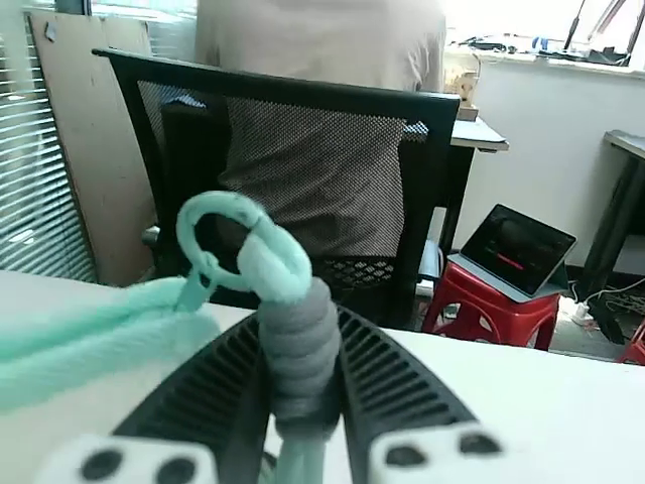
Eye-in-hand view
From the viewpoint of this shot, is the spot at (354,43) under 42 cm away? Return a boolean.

false

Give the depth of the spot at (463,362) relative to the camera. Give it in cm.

42.3 cm

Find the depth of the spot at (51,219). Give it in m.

1.015 m

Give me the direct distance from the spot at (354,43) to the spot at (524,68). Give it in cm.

130.6 cm

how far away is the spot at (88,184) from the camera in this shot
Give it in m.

1.089 m

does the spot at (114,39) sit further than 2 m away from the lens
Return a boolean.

false

